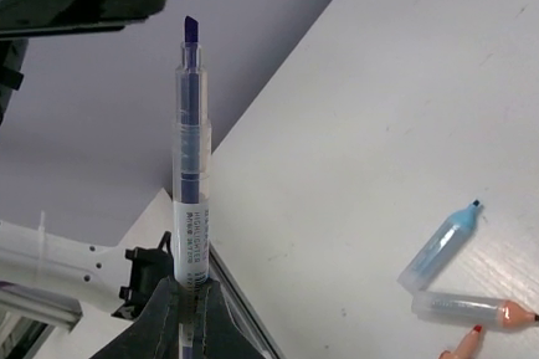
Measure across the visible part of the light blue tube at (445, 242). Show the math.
Actual size ≈ 10.3 cm
Opposite edges: (406, 289), (479, 203)
Size in the image = √((479 − 406)² + (289 − 203)²) = 113 px
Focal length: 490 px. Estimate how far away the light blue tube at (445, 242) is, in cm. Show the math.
Distance from the camera = focal length × actual size ÷ size in the image = 490 × 10.3 ÷ 113 = 44.7 cm
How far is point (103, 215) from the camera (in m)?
0.850
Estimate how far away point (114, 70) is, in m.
0.727
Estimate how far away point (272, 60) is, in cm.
80.8
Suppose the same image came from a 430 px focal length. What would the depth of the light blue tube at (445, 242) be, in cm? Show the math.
Distance from the camera = focal length × actual size ÷ size in the image = 430 × 10.3 ÷ 113 = 39.2 cm
